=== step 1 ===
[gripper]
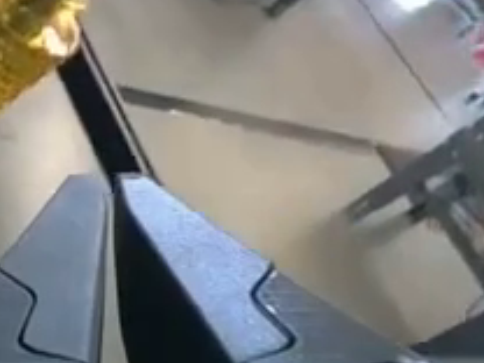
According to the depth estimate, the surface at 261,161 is 2.8 m from the camera.
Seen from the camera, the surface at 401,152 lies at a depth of 4.0 m.
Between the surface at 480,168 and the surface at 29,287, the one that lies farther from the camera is the surface at 480,168.
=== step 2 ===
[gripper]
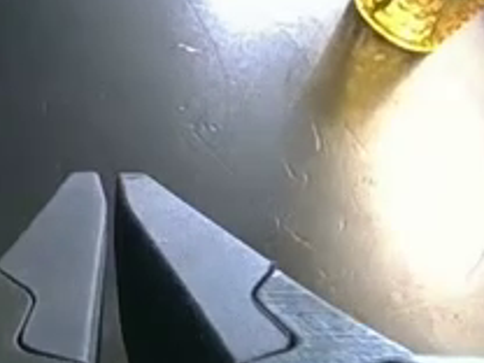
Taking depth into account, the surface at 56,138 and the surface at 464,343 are 0.2 m apart.
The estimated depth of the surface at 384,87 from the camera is 0.5 m.
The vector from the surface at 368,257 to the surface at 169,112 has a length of 0.1 m.
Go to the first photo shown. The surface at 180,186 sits 2.2 m from the camera.
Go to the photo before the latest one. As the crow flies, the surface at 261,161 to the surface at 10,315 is 2.7 m.
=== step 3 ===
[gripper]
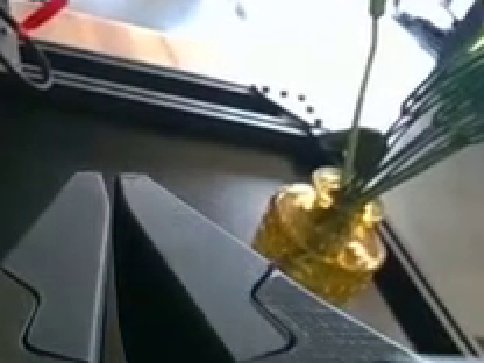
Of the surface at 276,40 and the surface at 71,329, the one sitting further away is the surface at 276,40.
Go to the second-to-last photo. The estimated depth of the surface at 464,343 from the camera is 0.4 m.
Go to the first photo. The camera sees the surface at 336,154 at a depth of 3.3 m.
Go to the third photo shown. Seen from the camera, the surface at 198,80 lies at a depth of 0.7 m.
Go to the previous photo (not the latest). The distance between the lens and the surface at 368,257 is 0.4 m.
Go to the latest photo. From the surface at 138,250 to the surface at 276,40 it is 3.1 m.
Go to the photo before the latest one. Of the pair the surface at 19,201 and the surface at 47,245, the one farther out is the surface at 19,201.
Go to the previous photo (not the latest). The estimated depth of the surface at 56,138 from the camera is 0.3 m.
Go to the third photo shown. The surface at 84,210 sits 0.1 m from the camera.
